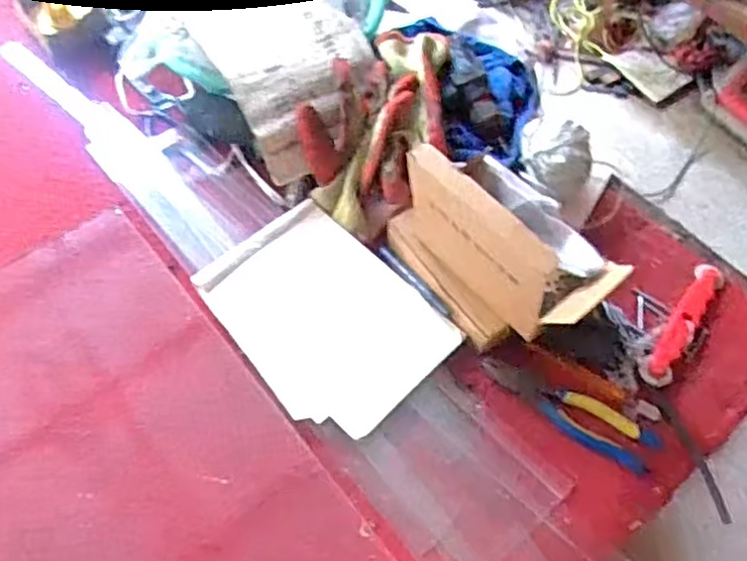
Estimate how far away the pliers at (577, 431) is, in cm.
70.7
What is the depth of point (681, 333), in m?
0.75
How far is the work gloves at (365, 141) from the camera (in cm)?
83.8
